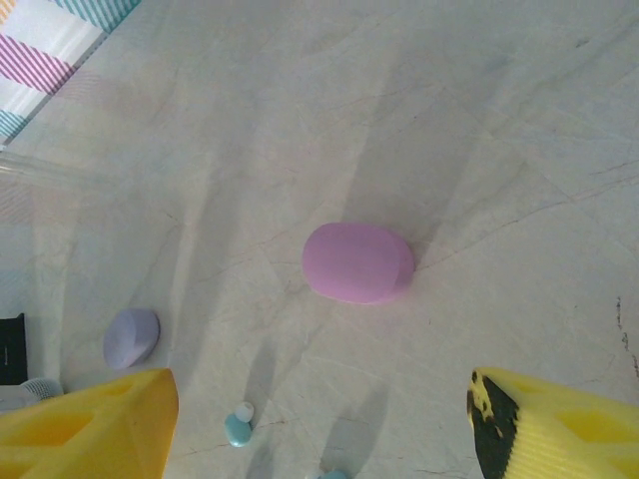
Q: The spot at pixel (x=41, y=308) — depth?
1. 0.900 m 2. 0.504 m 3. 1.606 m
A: 2.
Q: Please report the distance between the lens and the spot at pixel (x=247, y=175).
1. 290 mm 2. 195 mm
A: 1.
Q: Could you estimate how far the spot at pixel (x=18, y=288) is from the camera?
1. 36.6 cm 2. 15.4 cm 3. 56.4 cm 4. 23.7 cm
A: 3.
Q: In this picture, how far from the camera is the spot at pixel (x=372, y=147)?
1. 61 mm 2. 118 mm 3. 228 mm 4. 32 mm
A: 3.
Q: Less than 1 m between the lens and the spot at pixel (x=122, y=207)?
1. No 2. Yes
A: 2.
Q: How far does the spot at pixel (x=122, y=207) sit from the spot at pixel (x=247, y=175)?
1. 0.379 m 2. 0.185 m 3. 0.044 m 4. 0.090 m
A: 2.
